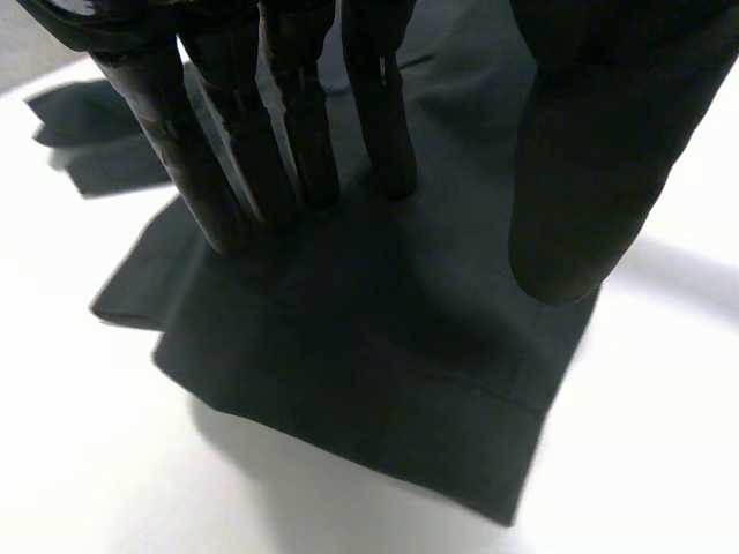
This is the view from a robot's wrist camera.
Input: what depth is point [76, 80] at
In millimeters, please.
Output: 628 mm from the camera.
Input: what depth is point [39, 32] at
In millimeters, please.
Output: 647 mm from the camera.
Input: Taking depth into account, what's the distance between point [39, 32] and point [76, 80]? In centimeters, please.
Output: Around 10.2 cm.
